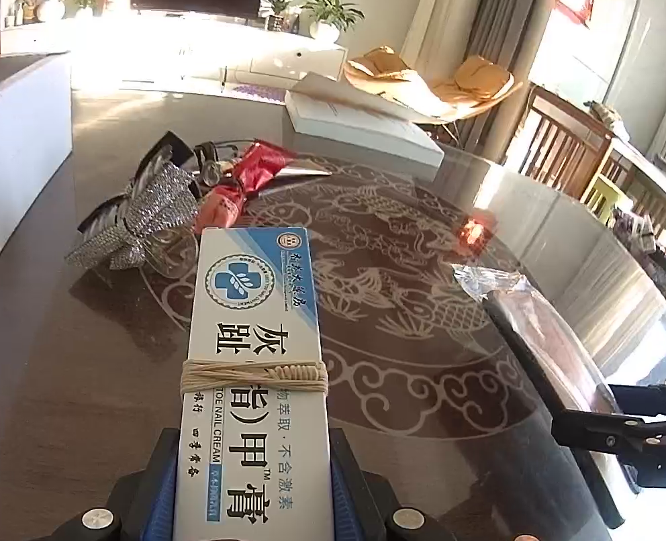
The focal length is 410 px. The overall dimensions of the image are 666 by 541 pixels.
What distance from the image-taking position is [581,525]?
18.7cm

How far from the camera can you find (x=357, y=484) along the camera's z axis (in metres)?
0.088

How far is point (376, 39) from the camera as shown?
270.1cm

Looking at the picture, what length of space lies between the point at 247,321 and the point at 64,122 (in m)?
0.306

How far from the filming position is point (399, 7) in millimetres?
2585

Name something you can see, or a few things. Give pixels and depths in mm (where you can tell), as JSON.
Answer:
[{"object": "bagged case", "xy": [548, 340]}, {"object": "long white-and-blue nail cream box", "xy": [252, 463], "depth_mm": 97}, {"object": "silver glitter bow", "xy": [131, 219], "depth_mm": 196}]

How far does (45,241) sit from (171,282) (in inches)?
3.85

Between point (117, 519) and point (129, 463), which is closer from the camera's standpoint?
point (117, 519)

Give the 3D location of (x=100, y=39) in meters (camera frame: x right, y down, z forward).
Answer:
(-1.406, -1.626, 2.140)

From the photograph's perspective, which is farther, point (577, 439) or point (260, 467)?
point (577, 439)

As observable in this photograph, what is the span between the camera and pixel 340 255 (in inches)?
12.11

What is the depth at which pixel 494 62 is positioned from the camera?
2.420 m

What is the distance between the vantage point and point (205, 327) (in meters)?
0.122

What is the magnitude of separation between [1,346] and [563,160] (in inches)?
101.11

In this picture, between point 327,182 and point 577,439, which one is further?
point 327,182

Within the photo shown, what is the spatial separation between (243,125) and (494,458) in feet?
1.432

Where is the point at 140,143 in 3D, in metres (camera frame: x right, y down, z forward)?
(-0.186, -0.136, 0.374)

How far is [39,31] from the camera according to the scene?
1962 mm
